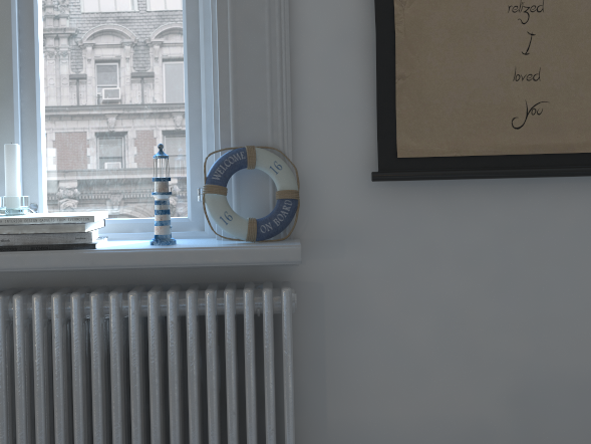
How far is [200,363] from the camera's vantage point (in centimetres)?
210

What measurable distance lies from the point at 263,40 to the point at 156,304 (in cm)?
67

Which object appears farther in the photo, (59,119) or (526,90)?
(59,119)

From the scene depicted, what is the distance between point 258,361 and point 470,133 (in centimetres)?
75

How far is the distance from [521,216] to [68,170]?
1.14 m

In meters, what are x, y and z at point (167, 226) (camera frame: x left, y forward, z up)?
(0.30, 2.05, -0.01)

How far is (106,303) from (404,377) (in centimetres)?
73

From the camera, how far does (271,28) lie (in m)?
2.11

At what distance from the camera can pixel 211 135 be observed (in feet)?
7.25

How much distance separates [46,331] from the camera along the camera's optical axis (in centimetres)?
205

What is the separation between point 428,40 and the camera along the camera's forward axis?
210cm

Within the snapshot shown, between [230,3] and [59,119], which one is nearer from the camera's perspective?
[230,3]

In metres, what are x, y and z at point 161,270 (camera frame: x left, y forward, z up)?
(0.33, 2.16, -0.12)

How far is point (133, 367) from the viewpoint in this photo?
2.02m

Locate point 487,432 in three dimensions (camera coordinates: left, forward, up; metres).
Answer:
(-0.47, 2.19, -0.51)

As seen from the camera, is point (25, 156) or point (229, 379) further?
point (25, 156)

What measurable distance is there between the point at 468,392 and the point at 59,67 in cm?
130

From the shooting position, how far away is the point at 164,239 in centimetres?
204

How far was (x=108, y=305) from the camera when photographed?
80.7 inches

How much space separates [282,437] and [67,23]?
1163 millimetres

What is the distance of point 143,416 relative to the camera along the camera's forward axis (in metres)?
2.07
